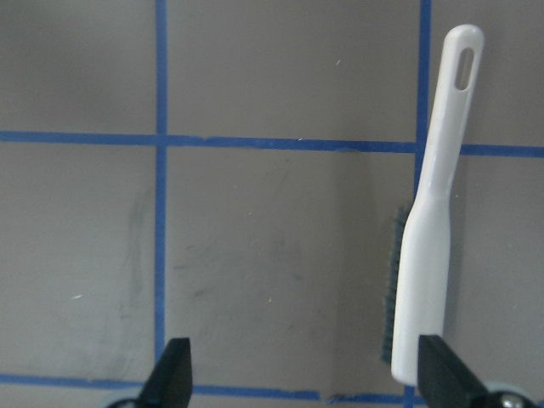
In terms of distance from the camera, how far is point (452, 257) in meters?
0.359

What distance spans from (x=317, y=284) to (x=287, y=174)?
10.5 centimetres

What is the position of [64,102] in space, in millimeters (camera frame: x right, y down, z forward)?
(-193, -95, 363)

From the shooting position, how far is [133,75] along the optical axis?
1.176 ft

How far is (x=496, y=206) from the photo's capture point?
35.5 centimetres

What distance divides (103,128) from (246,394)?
0.284 m

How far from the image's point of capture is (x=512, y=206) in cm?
35.4

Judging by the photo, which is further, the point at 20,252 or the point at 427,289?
the point at 20,252

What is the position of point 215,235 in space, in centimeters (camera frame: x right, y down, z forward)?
(-5.3, 2.7, 36.6)

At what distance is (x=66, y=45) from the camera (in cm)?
35.9

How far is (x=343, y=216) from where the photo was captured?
0.360m

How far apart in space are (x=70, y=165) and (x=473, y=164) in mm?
368

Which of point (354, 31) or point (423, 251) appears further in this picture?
point (354, 31)

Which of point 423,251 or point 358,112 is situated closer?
point 423,251

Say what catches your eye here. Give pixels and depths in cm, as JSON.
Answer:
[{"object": "table", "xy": [255, 229], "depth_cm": 36.4}]

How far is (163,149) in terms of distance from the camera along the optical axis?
36.2 centimetres

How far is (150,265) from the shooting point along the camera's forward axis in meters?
0.370

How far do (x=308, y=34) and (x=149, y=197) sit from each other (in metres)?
0.207
